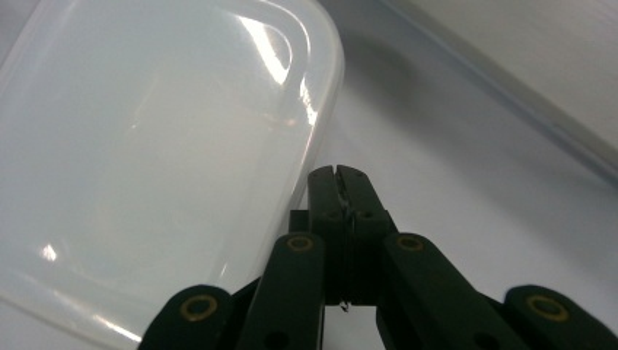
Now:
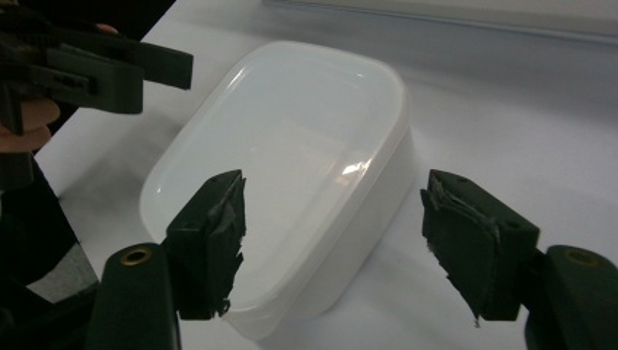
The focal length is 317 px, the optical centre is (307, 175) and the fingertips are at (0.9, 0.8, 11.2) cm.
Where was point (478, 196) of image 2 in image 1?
[219, 297]
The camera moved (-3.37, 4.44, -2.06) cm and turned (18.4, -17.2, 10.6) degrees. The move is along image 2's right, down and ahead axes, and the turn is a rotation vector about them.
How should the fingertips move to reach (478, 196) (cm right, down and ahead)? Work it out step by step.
Match in image 1: (219, 297)
Lens distortion: small
Corrected for the turn = (219, 297) rotated by (-18.4, 17.2, -10.6) degrees = (347, 438)
Parallax in y = 438 - 196 = 242 px
Pixels from centre = 438 - 175 = 263 px
Depth = (focal length * move down - pixels from centre * move ahead) / parallax = (317 * 4.44 - 263 * (-2.06)) / 242 = (1407.48 - (-541.78)) / 242 = 1949.26 / 242 = 8.1 cm
Right of the camera = (x - centre x) * depth / focal length = (478 - 307) * 8.1 / 317 = 4.4 cm
Down from the camera = (y - centre y) * depth / focal length = (196 - 175) * 8.1 / 317 = 0.5 cm
From the fingertips = (right, down, depth) - fingertips = (4.4, 0.5, 8.1) - (0.9, 0.8, 11.2) = (3.5, -0.3, -3.1) cm
Between the fingers? maybe
